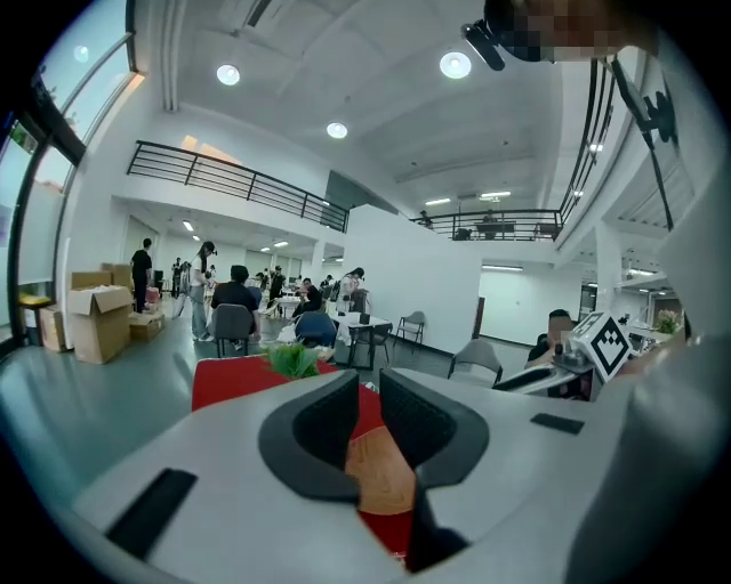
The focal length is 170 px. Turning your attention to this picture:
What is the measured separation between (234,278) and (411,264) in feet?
10.58

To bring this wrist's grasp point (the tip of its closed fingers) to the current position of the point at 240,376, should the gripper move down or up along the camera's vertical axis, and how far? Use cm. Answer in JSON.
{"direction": "down", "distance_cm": 33.2}

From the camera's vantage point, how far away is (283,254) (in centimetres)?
531.1

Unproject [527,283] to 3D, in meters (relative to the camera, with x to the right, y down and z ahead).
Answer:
(4.604, -0.150, 3.936)

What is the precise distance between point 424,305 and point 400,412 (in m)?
3.63

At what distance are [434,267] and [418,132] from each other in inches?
144.34

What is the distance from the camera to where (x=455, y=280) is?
3.21m

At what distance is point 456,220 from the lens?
4659mm

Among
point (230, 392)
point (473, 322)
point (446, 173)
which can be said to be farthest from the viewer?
point (446, 173)

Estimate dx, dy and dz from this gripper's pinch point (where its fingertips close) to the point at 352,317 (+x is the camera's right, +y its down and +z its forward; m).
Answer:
(-0.186, 0.293, 1.917)

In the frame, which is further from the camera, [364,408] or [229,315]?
[229,315]

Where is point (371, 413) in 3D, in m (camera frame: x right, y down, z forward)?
(0.017, 0.468, 0.564)

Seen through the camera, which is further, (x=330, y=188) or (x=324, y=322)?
(x=330, y=188)

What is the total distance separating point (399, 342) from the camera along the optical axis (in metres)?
3.74

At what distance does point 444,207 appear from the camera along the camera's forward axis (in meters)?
5.62

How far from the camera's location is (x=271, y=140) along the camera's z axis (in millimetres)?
3163

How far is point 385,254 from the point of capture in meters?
4.06

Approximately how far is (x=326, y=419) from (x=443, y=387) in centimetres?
5.9

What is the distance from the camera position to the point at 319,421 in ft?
0.21

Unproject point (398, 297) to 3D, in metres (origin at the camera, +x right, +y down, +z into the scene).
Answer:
(0.687, 0.191, 3.823)

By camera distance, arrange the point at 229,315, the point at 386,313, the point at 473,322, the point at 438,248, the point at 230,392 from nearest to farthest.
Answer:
the point at 230,392 → the point at 229,315 → the point at 473,322 → the point at 438,248 → the point at 386,313

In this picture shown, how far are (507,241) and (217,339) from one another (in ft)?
20.23

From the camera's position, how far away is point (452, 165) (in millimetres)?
4370

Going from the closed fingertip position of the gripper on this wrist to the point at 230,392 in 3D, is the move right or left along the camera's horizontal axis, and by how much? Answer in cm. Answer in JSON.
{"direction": "left", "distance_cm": 52.4}

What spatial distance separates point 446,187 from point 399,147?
7.480 ft

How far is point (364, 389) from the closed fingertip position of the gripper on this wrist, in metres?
0.73

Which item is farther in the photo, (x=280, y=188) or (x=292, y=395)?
(x=280, y=188)
